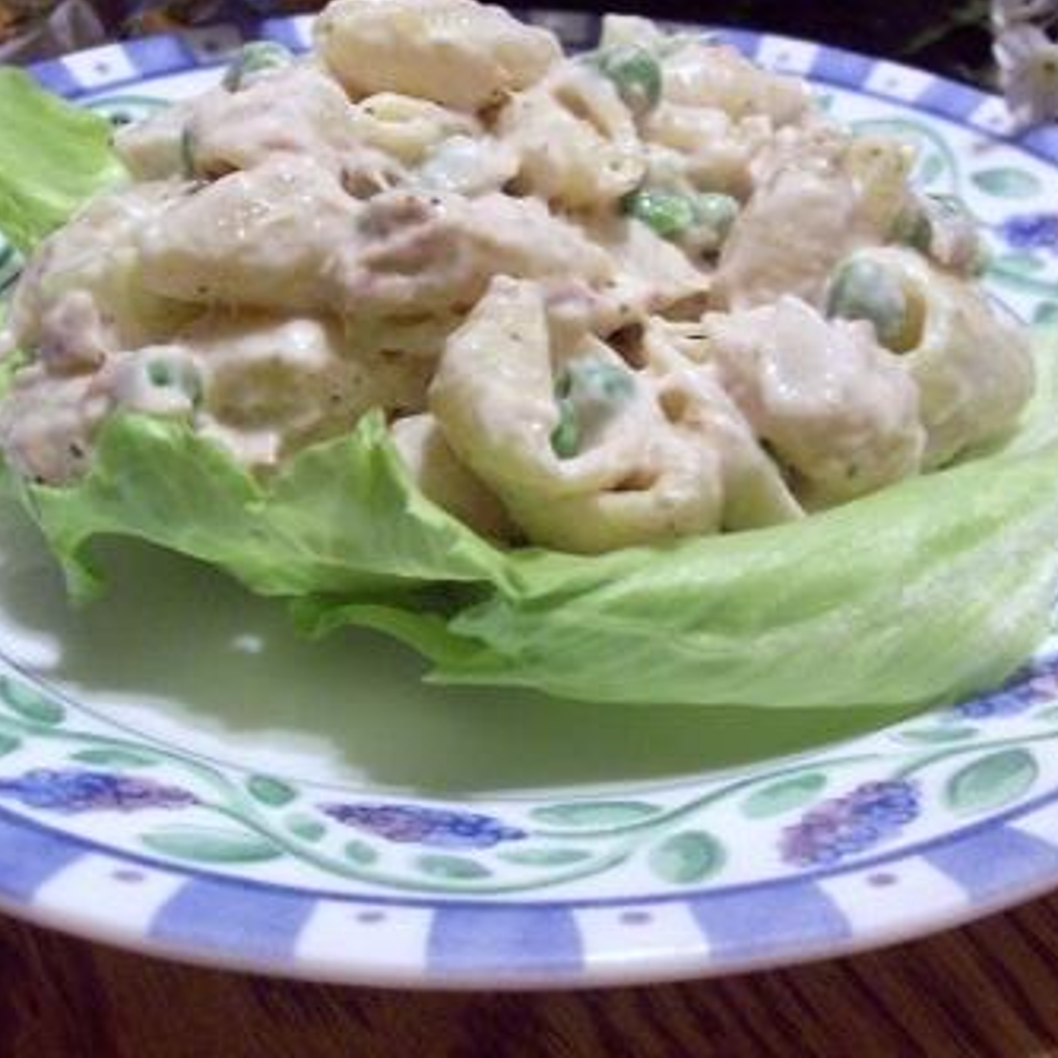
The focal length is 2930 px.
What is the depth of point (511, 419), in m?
0.404
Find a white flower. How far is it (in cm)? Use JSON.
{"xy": [1053, 68], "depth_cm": 58.9}
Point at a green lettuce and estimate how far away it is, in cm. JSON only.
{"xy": [619, 609], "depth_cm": 39.4}
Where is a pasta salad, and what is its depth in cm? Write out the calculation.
Position in the image: (524, 286)
Edges: (39, 248), (1027, 343)
Size in pixels = √((1027 - 39)² + (343 - 248)²) = 993 px
Physical size ≈ 14.7 cm
Distance = focal length × physical size / size in pixels = 2930 × 14.7 / 993 = 43.4 cm
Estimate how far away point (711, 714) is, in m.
0.407
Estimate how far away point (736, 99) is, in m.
0.487
